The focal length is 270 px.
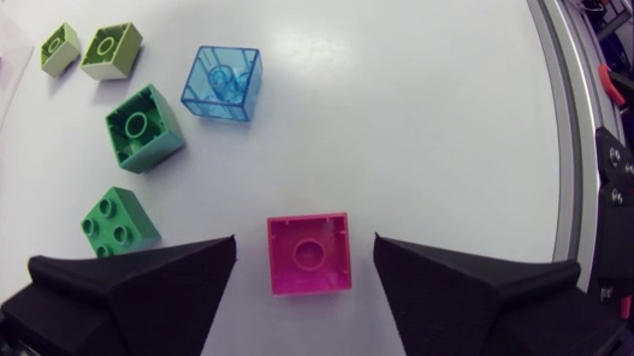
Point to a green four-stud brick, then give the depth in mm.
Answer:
[120, 221], 103 mm

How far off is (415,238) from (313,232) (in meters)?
0.057

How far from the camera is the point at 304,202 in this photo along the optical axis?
12.9 centimetres

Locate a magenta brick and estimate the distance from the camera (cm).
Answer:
[309,265], 10.6 cm

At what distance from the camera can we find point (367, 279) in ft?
0.411

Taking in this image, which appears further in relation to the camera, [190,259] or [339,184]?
[339,184]

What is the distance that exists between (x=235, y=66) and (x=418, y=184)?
10.9 cm

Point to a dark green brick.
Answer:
(143, 128)

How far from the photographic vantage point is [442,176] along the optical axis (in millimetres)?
136

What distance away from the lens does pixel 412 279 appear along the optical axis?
0.077 m

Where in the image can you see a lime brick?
(111, 48)

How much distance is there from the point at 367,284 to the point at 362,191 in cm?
4.6

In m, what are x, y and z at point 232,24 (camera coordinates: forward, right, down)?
(0.144, -0.051, -0.095)

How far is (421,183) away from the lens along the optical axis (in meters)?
0.135

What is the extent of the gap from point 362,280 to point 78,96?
8.50 inches

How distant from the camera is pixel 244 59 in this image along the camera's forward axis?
11.7cm

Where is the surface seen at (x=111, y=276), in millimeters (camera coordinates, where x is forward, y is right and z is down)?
(43, -44, 21)

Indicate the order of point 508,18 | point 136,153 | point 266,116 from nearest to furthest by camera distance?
point 136,153, point 266,116, point 508,18

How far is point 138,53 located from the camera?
0.137 meters

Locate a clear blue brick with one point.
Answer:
(220, 83)

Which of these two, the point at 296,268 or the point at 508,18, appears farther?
the point at 508,18

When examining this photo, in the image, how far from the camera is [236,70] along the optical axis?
11.9 cm
